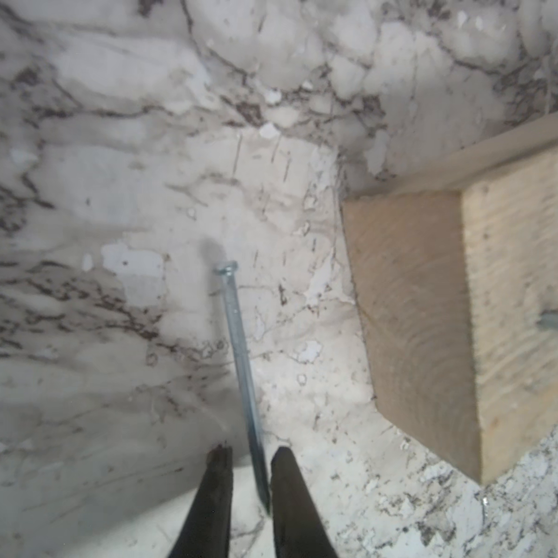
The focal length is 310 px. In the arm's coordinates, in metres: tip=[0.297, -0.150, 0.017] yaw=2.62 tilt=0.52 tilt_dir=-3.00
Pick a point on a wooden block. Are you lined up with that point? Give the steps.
Wooden block: at (546, 219)
Where the gripper would land: (243, 457)
Gap right in the picture ≈ 0.063 m
Gap up in the picture ≈ 0.066 m
Picture right, in the arm's axes = (cos(yaw), sin(yaw)) = (cos(2.62), sin(2.62)) = (-0.867, 0.498)
Picture up, in the arm's axes = (-sin(yaw), cos(yaw)) = (-0.498, -0.867)
Move = gap right × picture right + gap up × picture up = 0.063 × (-0.867, 0.498) + 0.066 × (-0.498, -0.867) = (-0.087, -0.026) m
Goal = tip + move = (0.297, -0.150) + (-0.087, -0.026) = (0.210, -0.176) m
Length of the move = √((-0.087)² + (-0.026)²) = 0.091 m
Lined up (within 0.02 m)? 0.091 ≥ 0.02, so no
